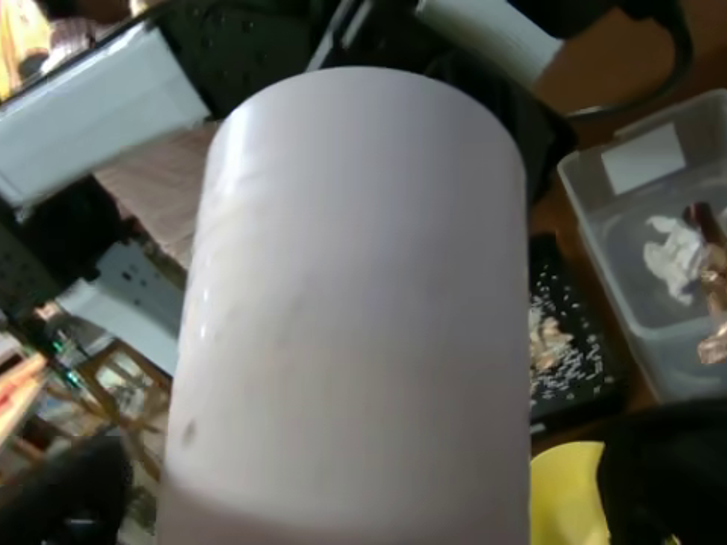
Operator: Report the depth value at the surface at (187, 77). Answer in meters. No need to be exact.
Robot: 0.25 meters.
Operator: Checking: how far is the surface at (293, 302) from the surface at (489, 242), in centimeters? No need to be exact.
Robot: Close to 4 centimeters.
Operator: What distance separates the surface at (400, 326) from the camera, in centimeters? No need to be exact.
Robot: It's roughly 7 centimeters from the lens.
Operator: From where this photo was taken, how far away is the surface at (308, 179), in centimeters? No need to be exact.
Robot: About 8 centimeters from the camera.
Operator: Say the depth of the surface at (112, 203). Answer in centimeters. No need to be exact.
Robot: Around 41 centimeters.
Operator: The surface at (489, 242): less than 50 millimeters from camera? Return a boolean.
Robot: False
